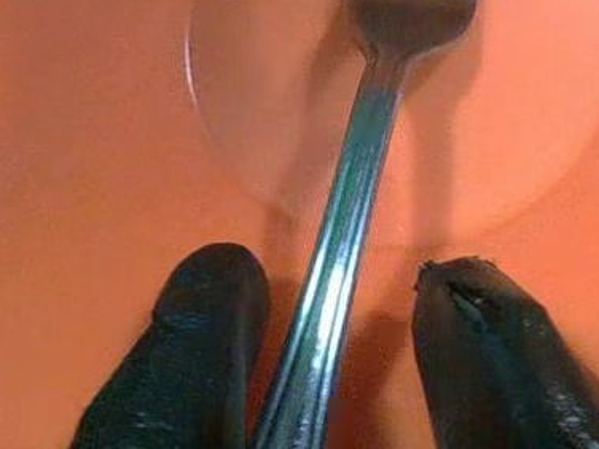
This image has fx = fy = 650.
Judging by eye, the spot at pixel (x=352, y=15) is 0.13 metres from the camera.
The spot at pixel (x=40, y=274) has a depth from the camera of 0.12 metres.
The range from the camera to the spot at pixel (x=559, y=102) is 0.13 metres.
The camera sees the spot at pixel (x=246, y=26) at a depth of 0.14 metres.
Seen from the camera, the spot at pixel (x=540, y=389) lies at a depth of 0.07 metres.
The distance from the spot at pixel (x=40, y=274) to the spot at pixel (x=330, y=81) is 0.07 metres.
